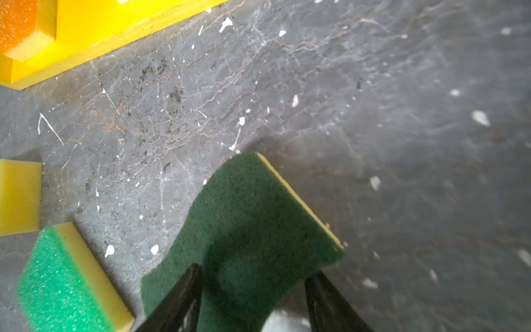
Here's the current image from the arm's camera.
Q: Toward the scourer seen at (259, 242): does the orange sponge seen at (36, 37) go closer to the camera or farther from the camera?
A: closer
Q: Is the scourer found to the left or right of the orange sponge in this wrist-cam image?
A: right
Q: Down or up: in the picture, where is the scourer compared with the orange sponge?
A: down
